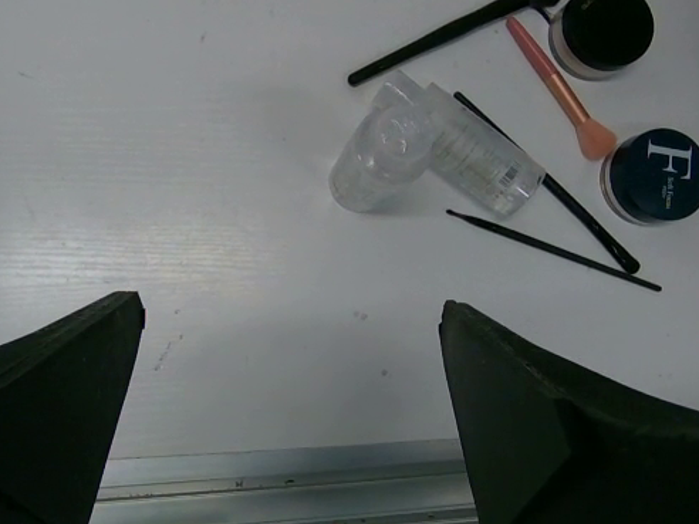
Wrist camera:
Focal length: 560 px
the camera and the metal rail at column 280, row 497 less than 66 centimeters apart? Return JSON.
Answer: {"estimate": true}
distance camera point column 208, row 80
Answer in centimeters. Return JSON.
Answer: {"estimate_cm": 36.0}
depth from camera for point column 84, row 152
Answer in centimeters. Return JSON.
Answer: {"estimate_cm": 34.3}
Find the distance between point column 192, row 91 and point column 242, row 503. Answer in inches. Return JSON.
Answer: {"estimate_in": 10.7}
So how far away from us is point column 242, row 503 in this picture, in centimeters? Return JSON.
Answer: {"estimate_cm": 36.4}
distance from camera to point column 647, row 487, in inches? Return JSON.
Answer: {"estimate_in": 2.6}
